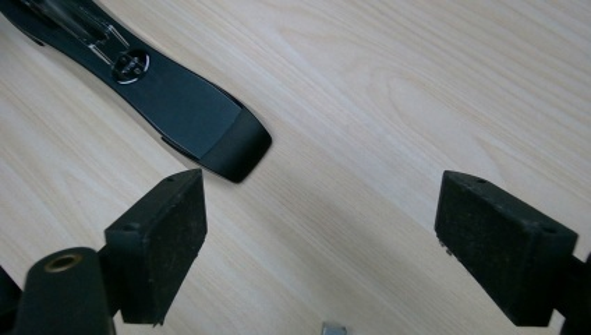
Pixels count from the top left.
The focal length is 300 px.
Q1. distance from camera to point column 184, row 67?
A. 38cm
B. 20cm
C. 70cm
A1. B.

Q2. What's the depth to point column 386, row 66?
A. 14cm
B. 32cm
C. 21cm
D. 9cm
A2. C.

Q3. How do point column 55, row 30 and point column 534, row 281 compare, which is closer to the camera?
A. point column 534, row 281
B. point column 55, row 30
A3. A.

